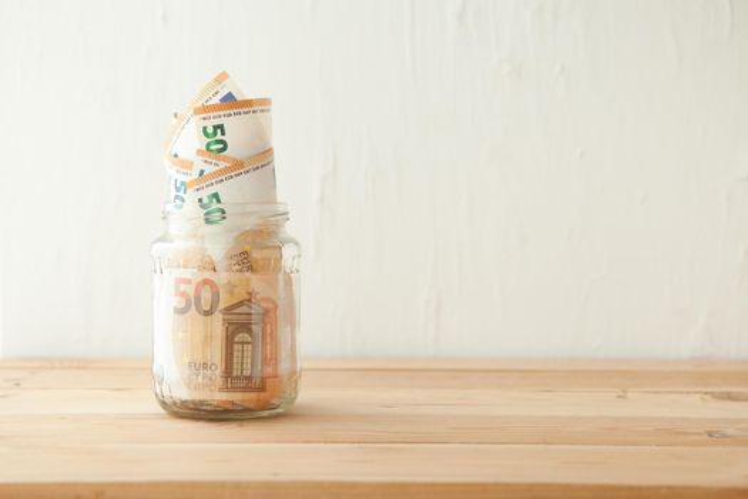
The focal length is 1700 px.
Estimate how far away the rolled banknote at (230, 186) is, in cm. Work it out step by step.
Opposite edges: (184, 202), (276, 180)
Actual size ≈ 5.3 cm
Apparent size = √((276 - 184)² + (202 - 180)²) = 95 px
Distance = focal length · actual size / apparent size = 1700 · 5.3 / 95 = 94.8 cm
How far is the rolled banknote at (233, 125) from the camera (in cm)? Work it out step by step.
Opposite edges: (195, 127), (271, 127)
Actual size ≈ 4.4 cm
Apparent size = 271 - 195 = 76 px
Distance = focal length · actual size / apparent size = 1700 · 4.4 / 76 = 98.4 cm
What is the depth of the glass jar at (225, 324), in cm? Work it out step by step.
Opposite edges: (225, 205), (225, 418)
Actual size ≈ 12.2 cm
Apparent size = 418 - 205 = 213 px
Distance = focal length · actual size / apparent size = 1700 · 12.2 / 213 = 97.4 cm
